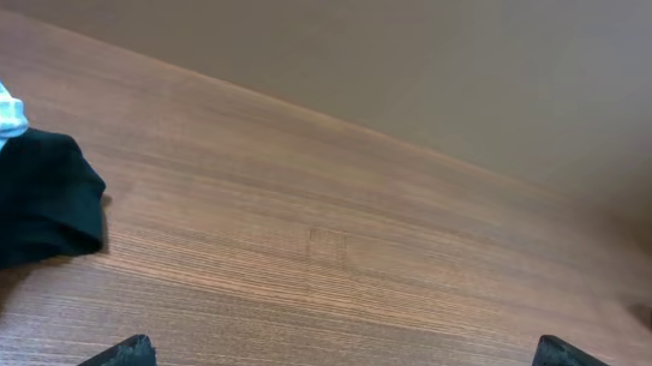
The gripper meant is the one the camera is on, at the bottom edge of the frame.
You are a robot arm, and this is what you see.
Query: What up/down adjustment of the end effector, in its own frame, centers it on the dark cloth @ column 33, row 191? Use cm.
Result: Down 2.2 cm
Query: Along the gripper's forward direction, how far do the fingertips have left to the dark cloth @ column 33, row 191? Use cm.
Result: ~15.8 cm
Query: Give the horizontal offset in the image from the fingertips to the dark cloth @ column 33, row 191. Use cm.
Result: Left 20.1 cm
